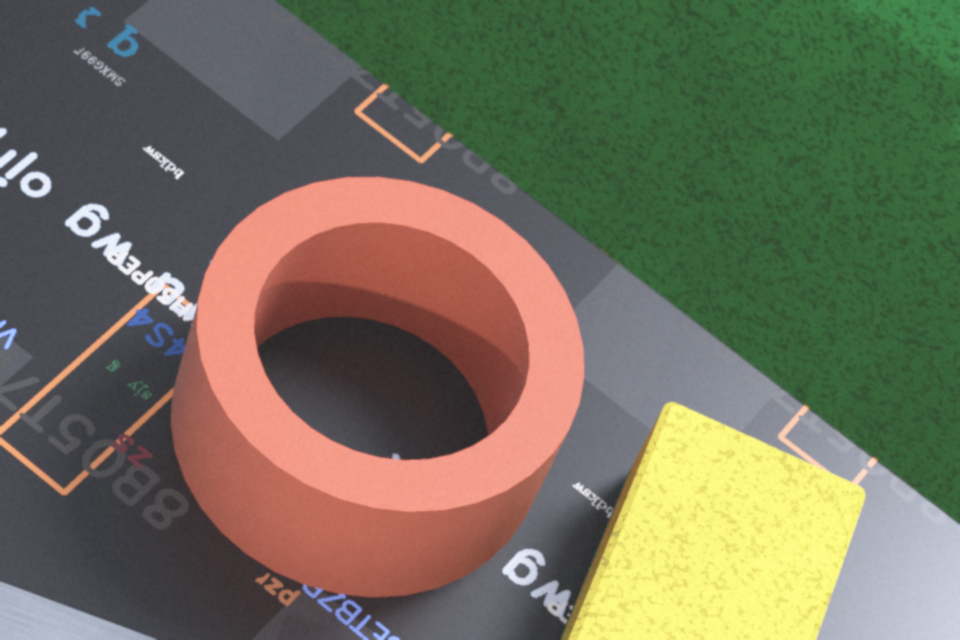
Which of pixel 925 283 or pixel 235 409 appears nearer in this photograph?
pixel 235 409

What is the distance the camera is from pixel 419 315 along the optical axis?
84.9 centimetres

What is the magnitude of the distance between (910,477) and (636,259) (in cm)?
14.7

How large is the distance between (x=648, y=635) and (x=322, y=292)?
143mm

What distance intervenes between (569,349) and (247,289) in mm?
90

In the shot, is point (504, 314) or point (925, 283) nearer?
point (504, 314)

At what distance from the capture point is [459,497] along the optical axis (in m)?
0.773

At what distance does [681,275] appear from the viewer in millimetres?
1237

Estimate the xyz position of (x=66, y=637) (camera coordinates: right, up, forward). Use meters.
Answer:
(-0.109, -0.084, 0.777)

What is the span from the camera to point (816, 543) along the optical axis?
80.1cm

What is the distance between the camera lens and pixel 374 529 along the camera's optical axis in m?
0.775

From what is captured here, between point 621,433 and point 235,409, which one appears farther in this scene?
point 621,433

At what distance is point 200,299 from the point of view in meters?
0.788

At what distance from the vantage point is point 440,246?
2.693 feet

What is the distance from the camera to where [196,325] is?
0.784 metres

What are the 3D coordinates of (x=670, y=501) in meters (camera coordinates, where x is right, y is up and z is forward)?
(0.051, -0.049, 0.797)

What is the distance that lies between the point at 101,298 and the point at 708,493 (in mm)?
182

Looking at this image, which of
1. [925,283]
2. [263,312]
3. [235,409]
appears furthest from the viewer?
[925,283]

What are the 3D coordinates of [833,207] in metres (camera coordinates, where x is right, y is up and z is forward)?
(0.138, 0.044, 1.153)

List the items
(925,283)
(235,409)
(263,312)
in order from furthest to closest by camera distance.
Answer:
(925,283)
(263,312)
(235,409)

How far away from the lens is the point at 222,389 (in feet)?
2.540

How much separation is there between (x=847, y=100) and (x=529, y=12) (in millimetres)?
150
